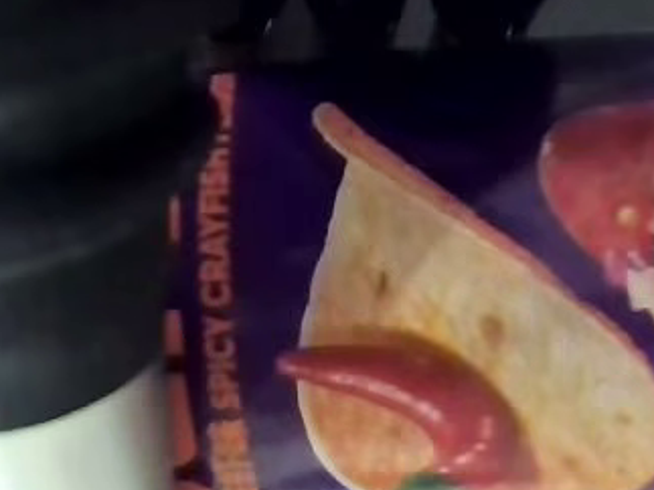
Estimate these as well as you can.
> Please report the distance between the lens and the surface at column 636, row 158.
8.0 centimeters
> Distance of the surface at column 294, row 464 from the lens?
7.6 centimeters
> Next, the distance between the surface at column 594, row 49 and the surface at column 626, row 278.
3.2 centimeters
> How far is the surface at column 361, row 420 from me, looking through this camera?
7.6 centimeters
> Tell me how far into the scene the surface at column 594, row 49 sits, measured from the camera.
8.9 centimeters
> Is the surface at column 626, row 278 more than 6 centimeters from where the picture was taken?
yep
